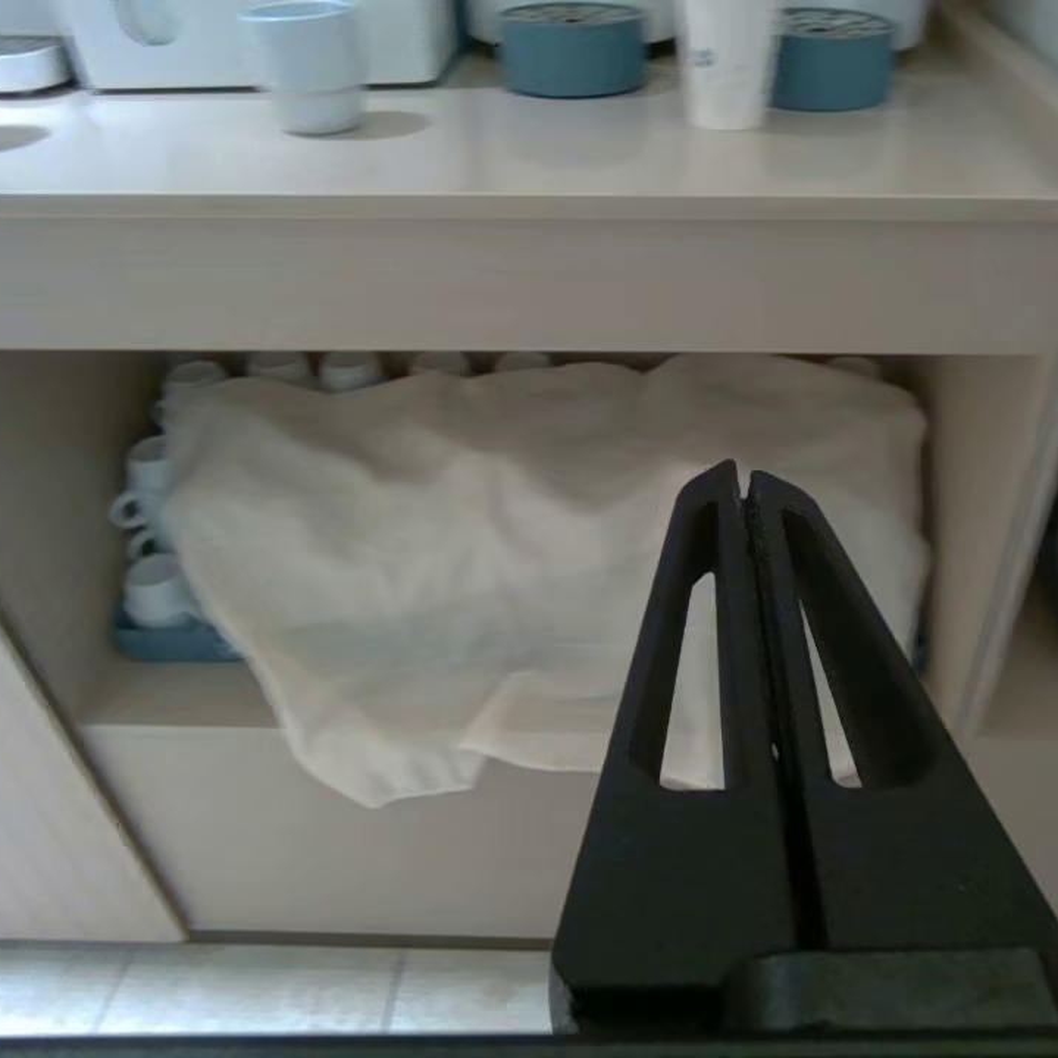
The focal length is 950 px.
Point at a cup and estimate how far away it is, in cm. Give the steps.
Position in the image: (316, 85)
Opposite edges: (257, 76), (365, 56)
Apparent size = √((365 - 257)² + (76 - 56)²) = 110 px
Actual size ≈ 7.3 cm
Distance from the camera = focal length × actual size / apparent size = 950 × 7.3 / 110 = 63.0 cm
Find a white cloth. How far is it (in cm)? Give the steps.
Position in the image: (420, 516)
Opposite edges: (540, 370), (560, 768)
Apparent size = √((560 - 540)² + (768 - 370)²) = 399 px
Actual size ≈ 38.1 cm
Distance from the camera = focal length × actual size / apparent size = 950 × 38.1 / 399 = 90.7 cm
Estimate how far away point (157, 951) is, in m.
1.121
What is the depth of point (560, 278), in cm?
59.5
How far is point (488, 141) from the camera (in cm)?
65.2
